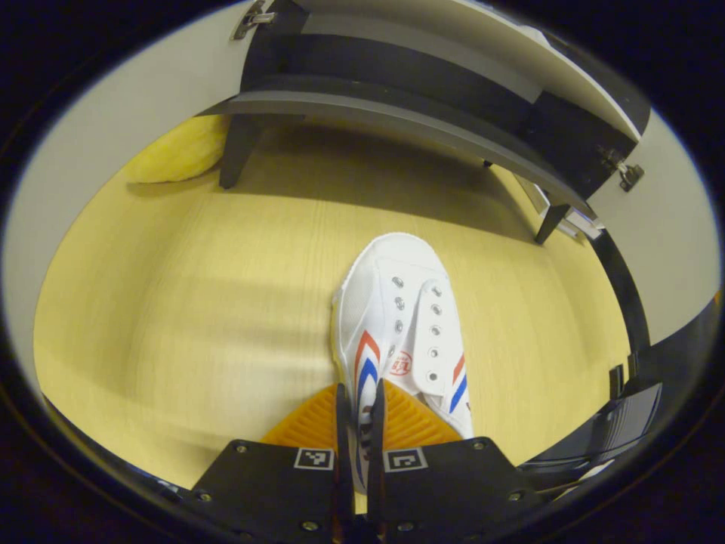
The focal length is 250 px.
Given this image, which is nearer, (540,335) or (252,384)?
(252,384)

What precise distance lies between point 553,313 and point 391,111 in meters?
0.320

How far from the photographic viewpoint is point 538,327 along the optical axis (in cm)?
21.9

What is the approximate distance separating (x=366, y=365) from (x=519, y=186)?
0.523 metres

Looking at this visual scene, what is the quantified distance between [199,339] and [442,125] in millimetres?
278

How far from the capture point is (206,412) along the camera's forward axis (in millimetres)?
110

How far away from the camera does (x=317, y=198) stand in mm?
239

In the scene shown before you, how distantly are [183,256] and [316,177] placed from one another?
0.173 meters

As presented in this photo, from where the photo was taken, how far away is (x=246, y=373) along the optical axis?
0.446ft

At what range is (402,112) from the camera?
157mm

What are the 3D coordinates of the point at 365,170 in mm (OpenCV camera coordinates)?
(4, -148, 284)

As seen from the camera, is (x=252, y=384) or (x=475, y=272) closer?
(x=252, y=384)

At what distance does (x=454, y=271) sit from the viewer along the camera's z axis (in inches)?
8.99

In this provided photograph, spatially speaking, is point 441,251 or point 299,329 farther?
point 441,251

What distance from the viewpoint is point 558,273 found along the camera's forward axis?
285mm

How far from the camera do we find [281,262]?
0.192 metres

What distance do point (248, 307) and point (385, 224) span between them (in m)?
0.158

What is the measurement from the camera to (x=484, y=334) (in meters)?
0.198

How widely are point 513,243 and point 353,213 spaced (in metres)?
0.223

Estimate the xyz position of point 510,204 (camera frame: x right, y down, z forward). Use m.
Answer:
(0.253, -0.132, 0.343)

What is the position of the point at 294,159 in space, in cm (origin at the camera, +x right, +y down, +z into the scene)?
(-8.6, -16.4, 26.8)
